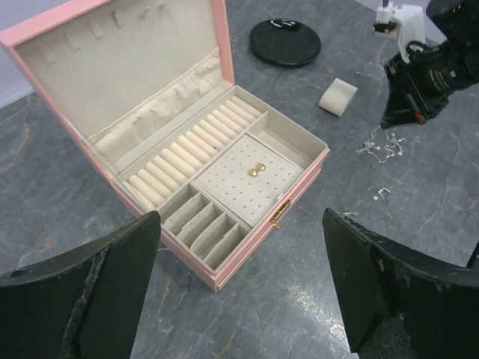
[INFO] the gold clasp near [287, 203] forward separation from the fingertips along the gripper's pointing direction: 12.4 cm.
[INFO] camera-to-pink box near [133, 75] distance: 32.4 cm.
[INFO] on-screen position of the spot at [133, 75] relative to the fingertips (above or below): Above.
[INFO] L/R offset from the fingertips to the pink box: Left 12.1 cm.
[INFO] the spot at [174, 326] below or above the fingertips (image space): Below.
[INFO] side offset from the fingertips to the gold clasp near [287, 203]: Right 5.4 cm.
